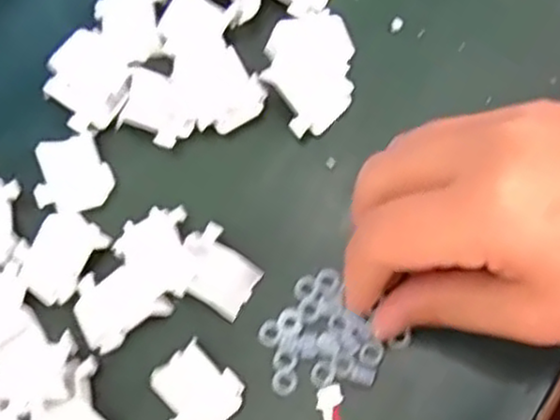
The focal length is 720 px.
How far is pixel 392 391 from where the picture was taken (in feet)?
0.897

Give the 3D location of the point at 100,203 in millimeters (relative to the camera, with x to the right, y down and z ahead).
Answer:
(-73, -2, 308)

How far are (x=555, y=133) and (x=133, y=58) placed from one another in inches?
7.37

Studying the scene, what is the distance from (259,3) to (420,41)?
7.1 centimetres

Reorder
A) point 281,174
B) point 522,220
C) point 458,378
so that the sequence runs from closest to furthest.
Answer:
point 522,220 < point 458,378 < point 281,174

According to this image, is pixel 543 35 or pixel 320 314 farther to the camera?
pixel 543 35

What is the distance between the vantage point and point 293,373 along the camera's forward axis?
0.898 ft

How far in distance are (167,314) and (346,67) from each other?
12.5 centimetres

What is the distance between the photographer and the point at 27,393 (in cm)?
28.1

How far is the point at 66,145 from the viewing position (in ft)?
1.025

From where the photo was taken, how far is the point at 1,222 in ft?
1.012

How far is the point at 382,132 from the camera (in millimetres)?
303

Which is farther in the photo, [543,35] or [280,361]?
[543,35]

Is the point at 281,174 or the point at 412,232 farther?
the point at 281,174

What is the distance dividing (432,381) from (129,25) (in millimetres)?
197

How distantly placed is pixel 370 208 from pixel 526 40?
0.412 feet

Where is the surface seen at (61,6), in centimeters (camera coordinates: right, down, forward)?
(-9.6, -9.0, 34.4)

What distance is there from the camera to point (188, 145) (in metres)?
0.308

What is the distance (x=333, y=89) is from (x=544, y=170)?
0.121 meters

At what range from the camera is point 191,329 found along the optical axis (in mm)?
288

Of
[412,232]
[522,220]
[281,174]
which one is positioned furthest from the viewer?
[281,174]

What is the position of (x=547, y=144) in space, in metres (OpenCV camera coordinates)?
(0.078, -0.019, 0.208)

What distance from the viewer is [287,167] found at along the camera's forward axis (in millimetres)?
303
